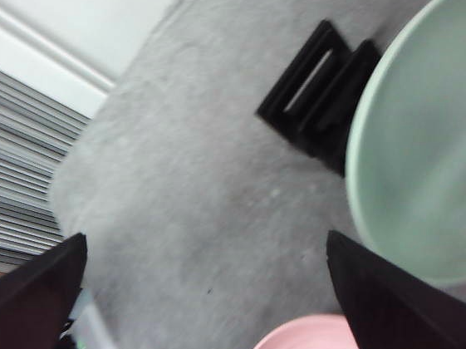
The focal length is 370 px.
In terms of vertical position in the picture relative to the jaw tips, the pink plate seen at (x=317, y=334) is further down.
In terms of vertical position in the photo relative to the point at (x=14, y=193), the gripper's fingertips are further down.
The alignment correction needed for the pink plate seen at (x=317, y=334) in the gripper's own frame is 9.5 cm right and 19.0 cm down.
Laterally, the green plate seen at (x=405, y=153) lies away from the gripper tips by 12.5 cm right.
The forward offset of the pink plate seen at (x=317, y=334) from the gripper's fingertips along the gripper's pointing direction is 14.2 cm.
